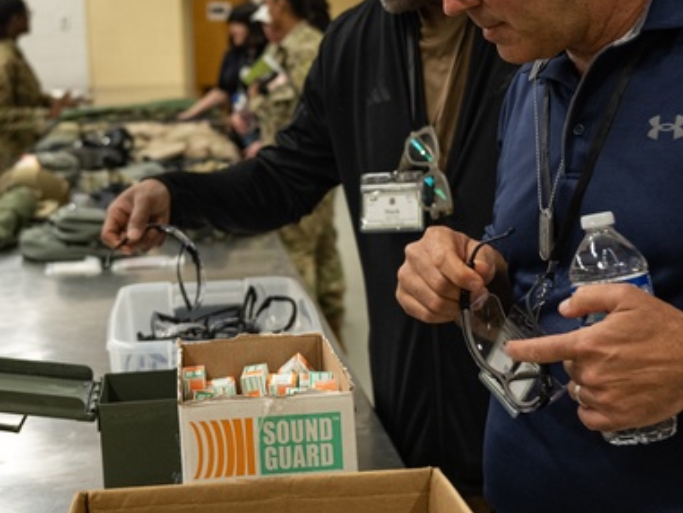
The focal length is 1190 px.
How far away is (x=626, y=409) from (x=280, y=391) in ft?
1.72

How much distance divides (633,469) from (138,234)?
1.21m

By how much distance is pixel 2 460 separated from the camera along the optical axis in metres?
2.18

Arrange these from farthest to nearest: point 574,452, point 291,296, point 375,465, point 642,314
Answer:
point 291,296 → point 375,465 → point 574,452 → point 642,314

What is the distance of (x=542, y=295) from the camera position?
149 cm

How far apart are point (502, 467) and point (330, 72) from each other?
3.86 feet

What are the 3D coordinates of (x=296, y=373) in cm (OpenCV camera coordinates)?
(-7, 17, 172)

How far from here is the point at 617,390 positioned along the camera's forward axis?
1.21 meters

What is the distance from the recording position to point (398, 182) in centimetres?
225

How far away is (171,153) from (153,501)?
5.01 metres

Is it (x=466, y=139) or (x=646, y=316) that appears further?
(x=466, y=139)

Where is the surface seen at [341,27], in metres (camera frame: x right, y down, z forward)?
(0.00, -0.48, 2.52)

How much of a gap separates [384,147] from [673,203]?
107 cm

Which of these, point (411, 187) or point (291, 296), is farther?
point (291, 296)

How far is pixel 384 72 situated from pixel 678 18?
3.36ft

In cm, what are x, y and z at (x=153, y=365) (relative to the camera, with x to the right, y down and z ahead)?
(-40, 23, 255)

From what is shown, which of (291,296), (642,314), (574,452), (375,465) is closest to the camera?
(642,314)

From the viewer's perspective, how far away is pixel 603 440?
1.43 m

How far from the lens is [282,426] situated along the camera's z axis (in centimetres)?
157

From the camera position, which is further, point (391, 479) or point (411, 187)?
point (411, 187)

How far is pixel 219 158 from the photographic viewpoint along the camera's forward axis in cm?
605

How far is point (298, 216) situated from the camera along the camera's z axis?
109 inches

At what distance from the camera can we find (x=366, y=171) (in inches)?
95.9
